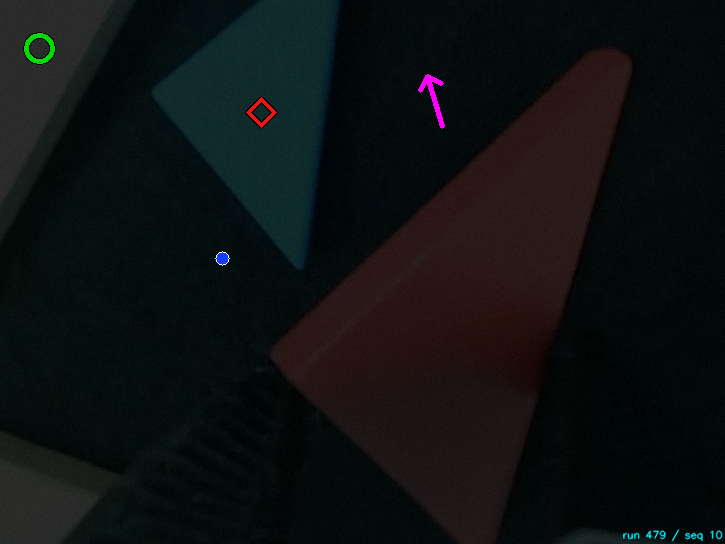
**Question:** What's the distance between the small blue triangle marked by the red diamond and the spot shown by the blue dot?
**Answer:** roughly 2.9 centimeters

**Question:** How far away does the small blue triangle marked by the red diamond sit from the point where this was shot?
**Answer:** roughly 10.0 centimeters

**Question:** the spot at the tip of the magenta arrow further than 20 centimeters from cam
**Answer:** no

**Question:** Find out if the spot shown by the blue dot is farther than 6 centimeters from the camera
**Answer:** yes

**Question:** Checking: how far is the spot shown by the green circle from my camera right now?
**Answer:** roughly 9.9 centimeters

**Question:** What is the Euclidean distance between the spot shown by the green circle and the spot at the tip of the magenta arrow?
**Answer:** roughly 5.6 centimeters

